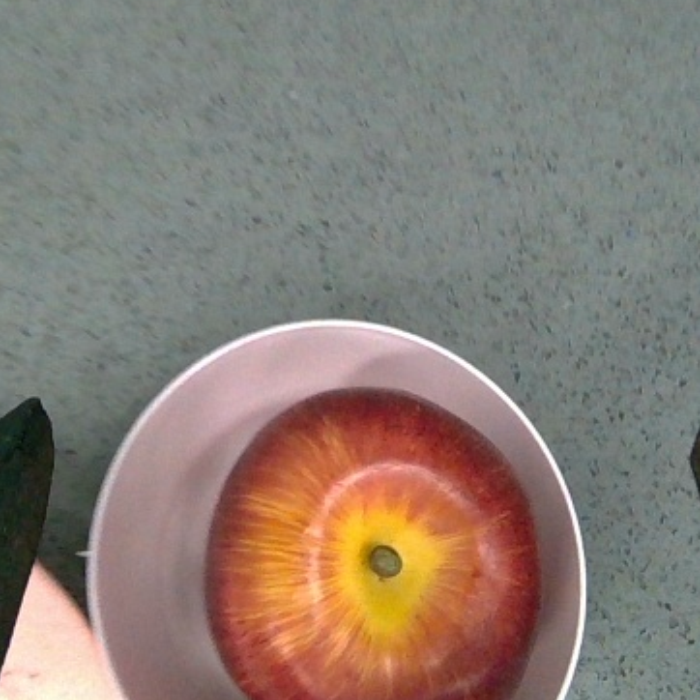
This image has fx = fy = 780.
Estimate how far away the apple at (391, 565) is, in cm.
17.0
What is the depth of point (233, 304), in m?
0.265
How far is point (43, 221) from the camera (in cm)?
27.7
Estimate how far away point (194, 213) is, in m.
0.281
